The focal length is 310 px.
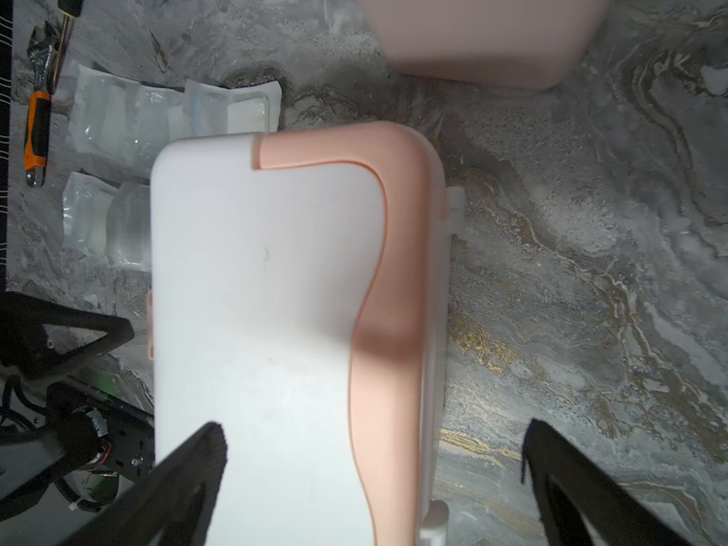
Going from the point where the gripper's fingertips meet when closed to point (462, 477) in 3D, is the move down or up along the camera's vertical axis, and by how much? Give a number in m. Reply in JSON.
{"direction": "down", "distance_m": 0.122}

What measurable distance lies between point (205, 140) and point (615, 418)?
329 mm

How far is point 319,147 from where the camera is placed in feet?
0.43

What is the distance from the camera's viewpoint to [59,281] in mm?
437

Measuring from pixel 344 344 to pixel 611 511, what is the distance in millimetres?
95

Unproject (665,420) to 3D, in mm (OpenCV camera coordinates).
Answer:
(226, 103, 219)

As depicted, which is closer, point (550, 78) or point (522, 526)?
point (550, 78)

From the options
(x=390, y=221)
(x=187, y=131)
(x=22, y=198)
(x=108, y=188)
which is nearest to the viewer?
(x=390, y=221)

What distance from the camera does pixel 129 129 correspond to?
0.37m

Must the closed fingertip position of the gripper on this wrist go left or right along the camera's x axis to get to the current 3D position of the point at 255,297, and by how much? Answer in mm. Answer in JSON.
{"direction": "left", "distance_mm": 56}

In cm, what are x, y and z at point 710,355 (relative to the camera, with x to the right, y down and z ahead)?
(24.8, 5.5, 20.7)

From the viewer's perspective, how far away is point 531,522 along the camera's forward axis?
0.26m

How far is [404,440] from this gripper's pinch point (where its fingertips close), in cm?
4.2

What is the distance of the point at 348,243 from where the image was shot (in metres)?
0.13

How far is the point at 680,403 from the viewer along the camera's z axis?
8.47 inches

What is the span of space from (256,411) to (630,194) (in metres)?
0.28

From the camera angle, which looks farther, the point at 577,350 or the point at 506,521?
the point at 506,521

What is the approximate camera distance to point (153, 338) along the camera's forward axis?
175 millimetres

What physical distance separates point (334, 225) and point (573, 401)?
0.787 feet

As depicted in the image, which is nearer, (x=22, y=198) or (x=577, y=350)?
(x=577, y=350)

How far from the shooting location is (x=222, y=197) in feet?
0.48

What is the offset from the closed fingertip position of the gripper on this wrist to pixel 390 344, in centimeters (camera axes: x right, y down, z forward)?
(0.5, -2.2, 3.1)

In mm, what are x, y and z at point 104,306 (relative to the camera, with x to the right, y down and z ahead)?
(-332, 40, 411)

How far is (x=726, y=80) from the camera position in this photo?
7.68 inches

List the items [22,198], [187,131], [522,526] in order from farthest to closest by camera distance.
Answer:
[22,198] → [187,131] → [522,526]

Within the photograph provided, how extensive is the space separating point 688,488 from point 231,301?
13.38 inches

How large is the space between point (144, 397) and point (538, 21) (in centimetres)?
52.0
